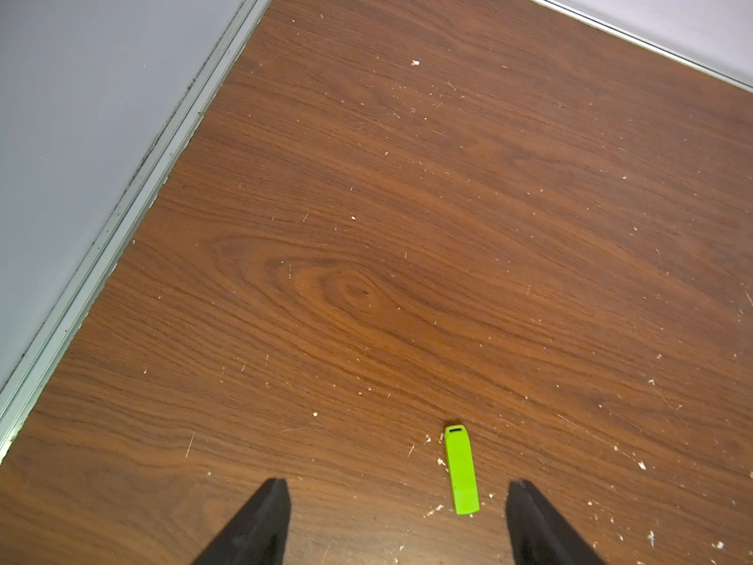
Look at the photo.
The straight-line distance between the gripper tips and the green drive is 16 centimeters.
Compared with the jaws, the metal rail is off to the left.
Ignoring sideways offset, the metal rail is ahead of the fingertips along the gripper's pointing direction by 17 centimeters.
